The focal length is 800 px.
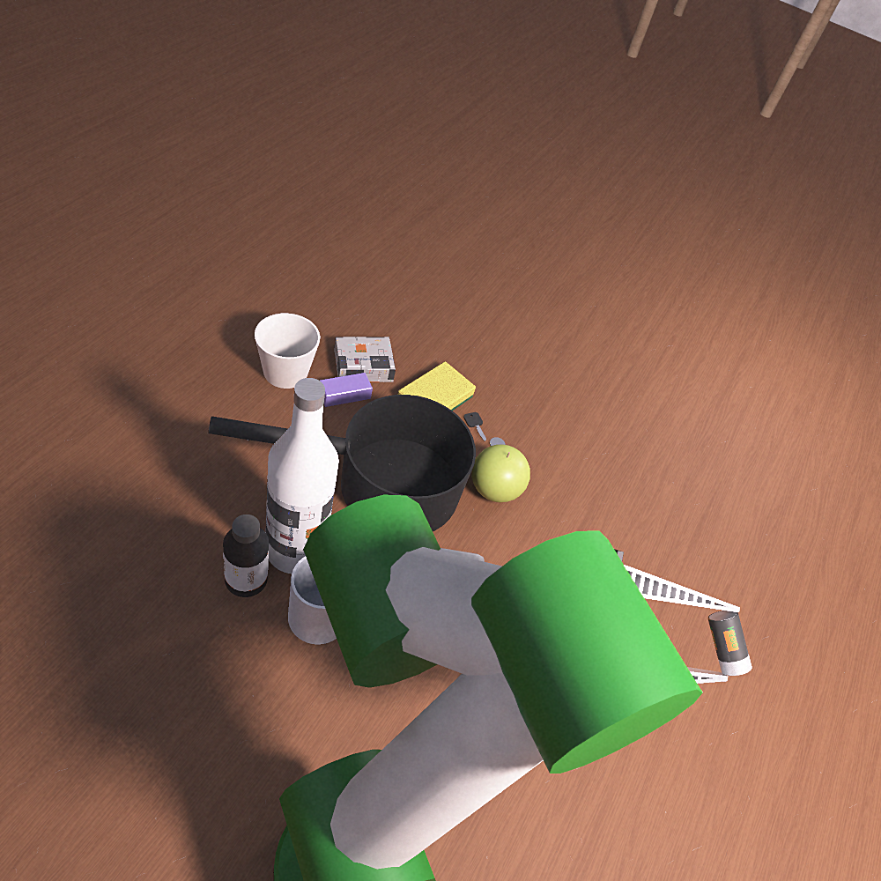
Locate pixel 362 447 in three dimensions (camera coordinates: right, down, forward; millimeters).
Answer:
(-110, 9, 1128)

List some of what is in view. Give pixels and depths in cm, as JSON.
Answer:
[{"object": "sponge", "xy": [441, 387], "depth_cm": 120.4}, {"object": "bottle", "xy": [246, 557], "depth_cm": 89.6}]

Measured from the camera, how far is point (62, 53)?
1622 mm

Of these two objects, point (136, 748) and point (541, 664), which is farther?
point (136, 748)

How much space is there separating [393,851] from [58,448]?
0.695m

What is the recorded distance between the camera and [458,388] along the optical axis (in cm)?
120.9

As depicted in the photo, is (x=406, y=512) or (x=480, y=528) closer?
(x=406, y=512)

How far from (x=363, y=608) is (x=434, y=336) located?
2.554 ft

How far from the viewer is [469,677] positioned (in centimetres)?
54.7

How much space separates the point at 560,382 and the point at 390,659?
2.541 ft

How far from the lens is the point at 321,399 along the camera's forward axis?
0.785m

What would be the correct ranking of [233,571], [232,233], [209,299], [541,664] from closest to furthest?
1. [541,664]
2. [233,571]
3. [209,299]
4. [232,233]

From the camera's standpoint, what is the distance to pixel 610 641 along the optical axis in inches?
18.20

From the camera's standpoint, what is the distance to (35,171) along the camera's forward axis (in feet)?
4.522

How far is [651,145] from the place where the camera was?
183.1 centimetres

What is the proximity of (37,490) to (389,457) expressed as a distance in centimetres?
45.2

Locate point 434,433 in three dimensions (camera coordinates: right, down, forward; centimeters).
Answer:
(-0.8, -1.1, 112.6)

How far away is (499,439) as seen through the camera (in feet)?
3.907
